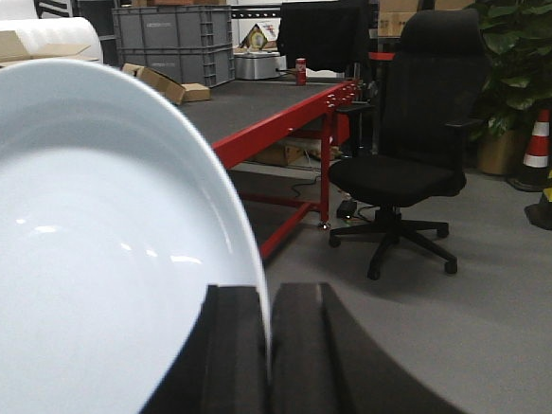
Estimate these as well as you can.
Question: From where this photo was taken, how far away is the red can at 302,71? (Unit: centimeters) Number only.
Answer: 249.2

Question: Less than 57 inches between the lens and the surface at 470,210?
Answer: nope

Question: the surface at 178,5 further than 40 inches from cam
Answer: yep

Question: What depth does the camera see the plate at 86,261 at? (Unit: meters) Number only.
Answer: 0.170

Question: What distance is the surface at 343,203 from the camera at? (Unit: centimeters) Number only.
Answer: 277.3

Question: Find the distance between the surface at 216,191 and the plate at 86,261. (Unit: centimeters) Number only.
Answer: 5.6

